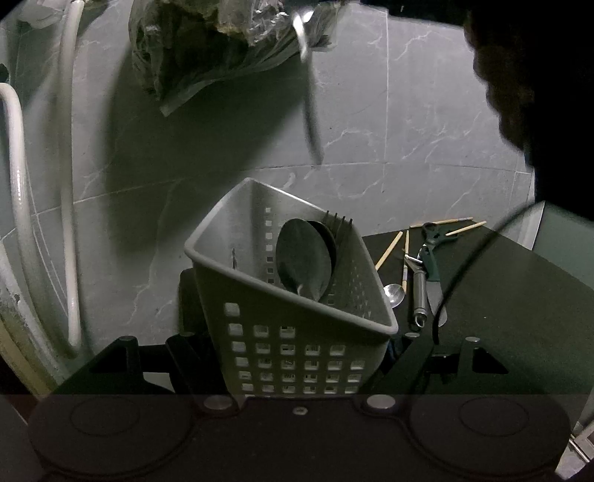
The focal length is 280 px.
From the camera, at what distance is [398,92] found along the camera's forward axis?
0.41m

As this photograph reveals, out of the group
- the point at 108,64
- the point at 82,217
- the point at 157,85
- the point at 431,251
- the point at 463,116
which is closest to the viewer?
the point at 157,85

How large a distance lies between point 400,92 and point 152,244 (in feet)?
1.59

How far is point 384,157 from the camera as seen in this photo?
45.7 cm

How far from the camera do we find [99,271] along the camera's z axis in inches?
13.80

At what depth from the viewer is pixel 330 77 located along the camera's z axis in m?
0.36

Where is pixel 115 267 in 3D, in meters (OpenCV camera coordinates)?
(-0.284, 0.021, 0.360)

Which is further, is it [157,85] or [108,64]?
[108,64]

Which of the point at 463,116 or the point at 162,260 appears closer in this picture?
the point at 162,260

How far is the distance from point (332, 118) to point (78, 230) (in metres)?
0.42

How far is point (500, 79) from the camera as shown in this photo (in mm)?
83

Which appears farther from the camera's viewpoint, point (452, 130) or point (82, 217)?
point (452, 130)

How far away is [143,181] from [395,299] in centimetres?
36.8

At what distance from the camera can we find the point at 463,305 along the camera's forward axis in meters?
0.32

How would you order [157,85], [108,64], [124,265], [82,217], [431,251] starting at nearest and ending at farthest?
[157,85] → [108,64] → [82,217] → [124,265] → [431,251]

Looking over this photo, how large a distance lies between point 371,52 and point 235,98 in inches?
9.48

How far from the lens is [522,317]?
0.28m

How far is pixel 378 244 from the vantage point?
48.1 cm

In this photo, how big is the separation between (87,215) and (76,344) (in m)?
0.18

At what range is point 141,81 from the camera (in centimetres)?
22.0

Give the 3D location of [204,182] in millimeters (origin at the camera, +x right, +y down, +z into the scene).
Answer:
(-134, -101, 365)

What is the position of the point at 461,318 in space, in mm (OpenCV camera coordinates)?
(200, 79, 296)

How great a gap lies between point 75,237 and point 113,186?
0.10 m
